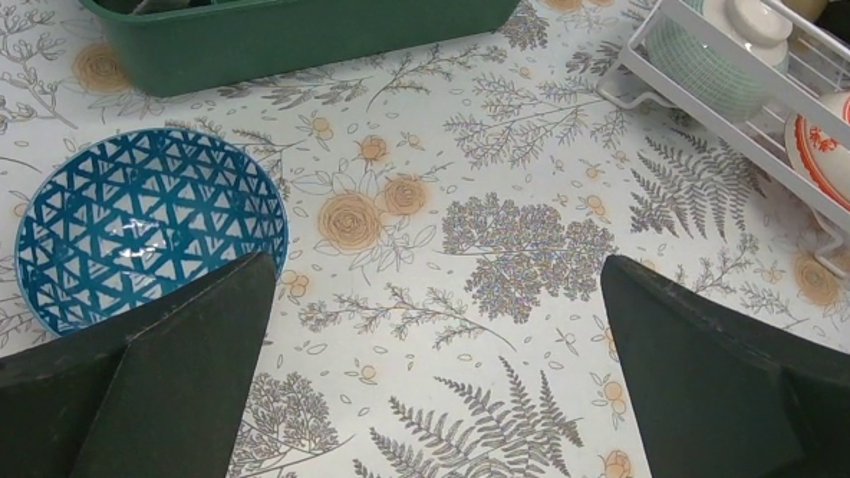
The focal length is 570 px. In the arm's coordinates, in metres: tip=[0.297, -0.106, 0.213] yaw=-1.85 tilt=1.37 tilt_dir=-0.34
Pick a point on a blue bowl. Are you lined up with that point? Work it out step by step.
Blue bowl: at (152, 207)
Where the gripper would land if lowered straight down: (341, 385)
Error right in the picture ~ -0.114 m
Error up in the picture ~ 0.085 m
Picture right, in the arm's axes = (cos(yaw), sin(yaw)) = (cos(-1.85), sin(-1.85)) = (-0.276, -0.961)
Picture up, in the arm's axes = (-sin(yaw), cos(yaw)) = (0.961, -0.276)
Move = error right * picture right + error up * picture up = -0.114 * (-0.276, -0.961) + 0.085 * (0.961, -0.276) = (0.113, 0.086) m
New position = tip + move = (0.297, -0.106) + (0.113, 0.086) = (0.410, -0.020) m
Distance to move = sqrt(0.113**2 + 0.086**2) = 0.142 m
Lined up (within 0.02 m)? 0.142 >= 0.02, so no
